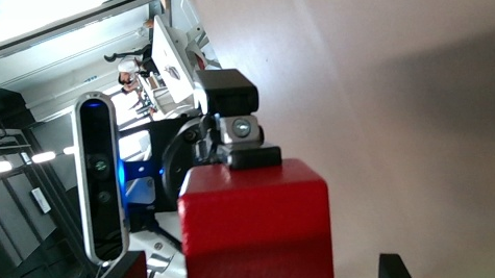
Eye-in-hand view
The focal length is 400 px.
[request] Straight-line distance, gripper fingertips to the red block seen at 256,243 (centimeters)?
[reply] approx. 4.4 centimeters
